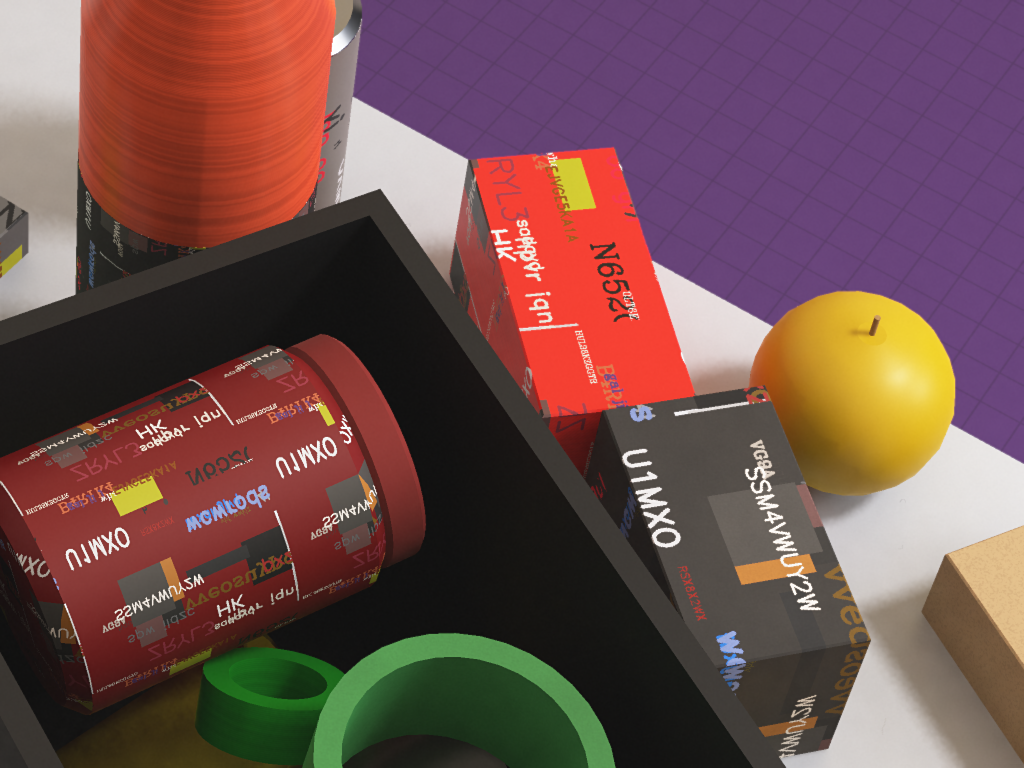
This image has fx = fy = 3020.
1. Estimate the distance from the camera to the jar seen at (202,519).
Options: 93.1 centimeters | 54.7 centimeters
93.1 centimeters
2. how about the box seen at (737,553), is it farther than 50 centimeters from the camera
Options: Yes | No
Yes
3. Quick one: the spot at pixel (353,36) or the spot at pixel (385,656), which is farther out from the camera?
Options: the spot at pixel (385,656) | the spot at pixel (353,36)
the spot at pixel (353,36)
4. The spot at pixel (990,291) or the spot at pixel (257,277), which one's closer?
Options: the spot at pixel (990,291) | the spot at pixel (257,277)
the spot at pixel (257,277)
